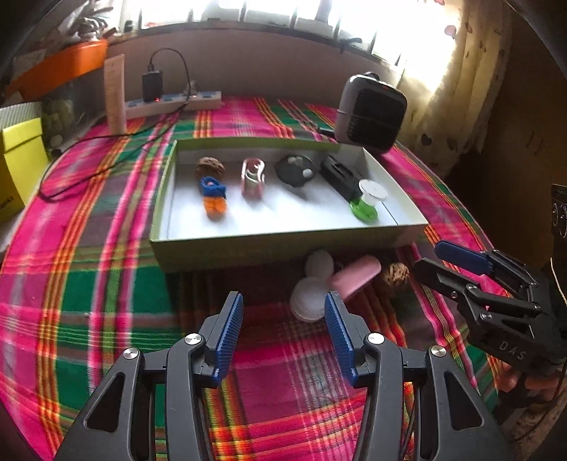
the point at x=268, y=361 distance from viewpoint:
0.12m.
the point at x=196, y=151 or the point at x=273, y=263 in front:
The point at x=273, y=263.
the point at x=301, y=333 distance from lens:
0.14m.
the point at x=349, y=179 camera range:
0.23m.
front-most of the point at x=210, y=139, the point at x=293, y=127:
The point at x=210, y=139.
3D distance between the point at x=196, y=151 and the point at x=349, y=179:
0.18m.
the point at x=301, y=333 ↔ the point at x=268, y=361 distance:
0.03m.
